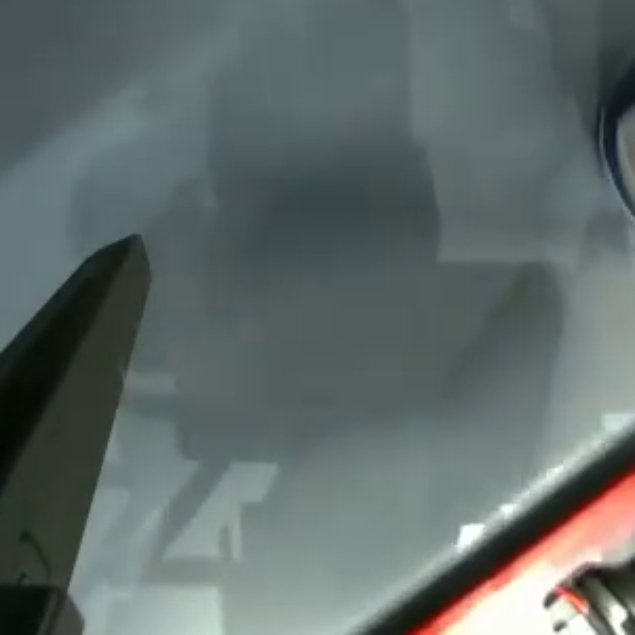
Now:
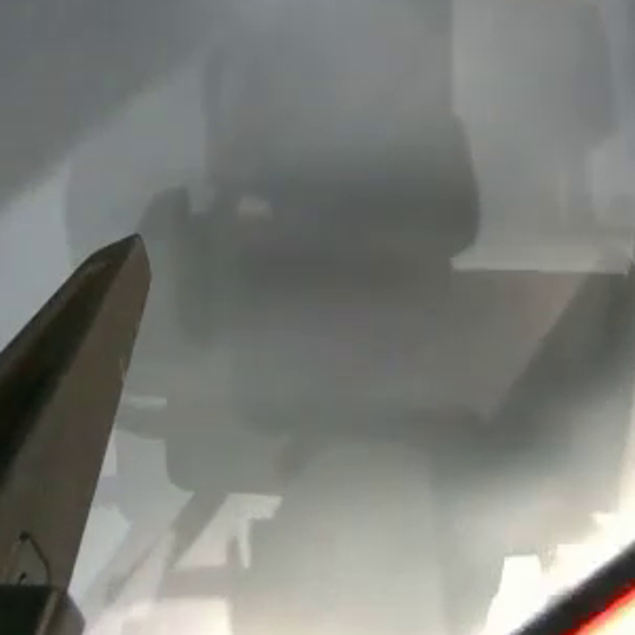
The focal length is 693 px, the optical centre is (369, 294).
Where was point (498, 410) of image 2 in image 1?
[450, 379]
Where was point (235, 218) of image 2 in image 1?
[225, 216]
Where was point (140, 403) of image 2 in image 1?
[139, 377]
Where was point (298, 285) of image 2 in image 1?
[279, 274]
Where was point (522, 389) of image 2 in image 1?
[469, 361]
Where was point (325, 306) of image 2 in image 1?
[303, 292]
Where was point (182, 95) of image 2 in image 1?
[179, 112]
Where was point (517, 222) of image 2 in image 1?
[465, 221]
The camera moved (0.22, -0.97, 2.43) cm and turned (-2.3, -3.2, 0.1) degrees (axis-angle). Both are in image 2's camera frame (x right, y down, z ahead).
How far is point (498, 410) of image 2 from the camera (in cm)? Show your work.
Same point in image 1: (450, 379)
Lens distortion: small
With the camera's turn undone = (450, 379) rotated by (2.3, 3.2, -0.1) degrees = (489, 351)
Disparity in y = 351 - 410 = -59 px
Pixels from centre = 351 - 294 = 57 px
Depth = (focal length * move down - pixels from centre * move ahead) / disparity = (693 * (-0.97) - 57 * 2.43) / (-59) = (-672.21 - 138.51) / (-59) = -810.72 / (-59) = 13.7 cm
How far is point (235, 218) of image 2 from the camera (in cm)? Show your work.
Same point in image 1: (225, 216)
Lens distortion: small
With the camera's turn undone = (225, 216) rotated by (2.3, 3.2, -0.1) degrees = (264, 189)
Disparity in x = 264 - 235 = 29 px
Pixels from centre = 264 - 369 = -105 px
Depth = (focal length * move right - pixels from centre * move ahead) / disparity = (693 * 0.22 - (-105) * 2.43) / 29 = (152.46 - (-255.15)) / 29 = 407.61 / 29 = 14.1 cm
